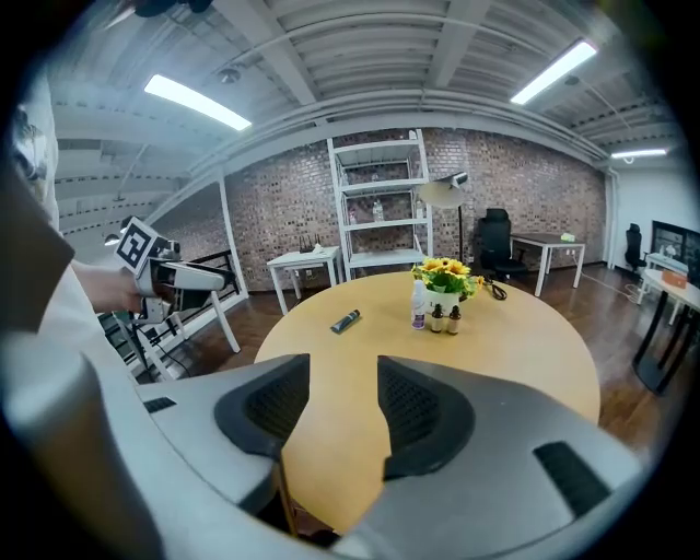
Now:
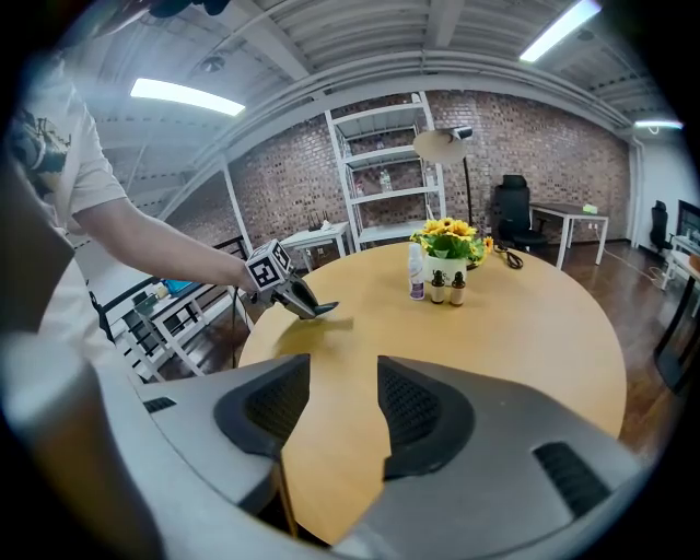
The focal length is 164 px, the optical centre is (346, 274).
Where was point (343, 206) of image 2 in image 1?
[336, 231]
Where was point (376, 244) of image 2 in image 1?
[366, 271]
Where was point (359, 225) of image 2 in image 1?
[349, 251]
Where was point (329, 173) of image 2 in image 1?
[324, 198]
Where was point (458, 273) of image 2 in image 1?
[455, 307]
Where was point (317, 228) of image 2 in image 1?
[309, 250]
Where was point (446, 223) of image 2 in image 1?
[444, 263]
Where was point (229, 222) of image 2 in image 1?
[218, 235]
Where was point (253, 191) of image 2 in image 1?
[246, 207]
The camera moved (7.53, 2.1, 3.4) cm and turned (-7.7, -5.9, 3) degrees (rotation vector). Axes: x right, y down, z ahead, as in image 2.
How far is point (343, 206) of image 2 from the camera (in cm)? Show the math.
Same point in image 1: (336, 231)
Lens distortion: small
Corrected for the turn = (336, 231) rotated by (7.7, 5.9, -3) degrees = (350, 207)
Shift in x = 350 - 343 = 7 px, too small to triangulate
Estimated depth: about 233.5 cm
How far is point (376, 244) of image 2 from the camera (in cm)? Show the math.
Same point in image 1: (366, 271)
Lens distortion: small
Corrected for the turn = (366, 271) rotated by (7.7, 5.9, -3) degrees = (383, 247)
Shift in x = 383 - 376 = 7 px, too small to triangulate
Estimated depth: about 245.0 cm
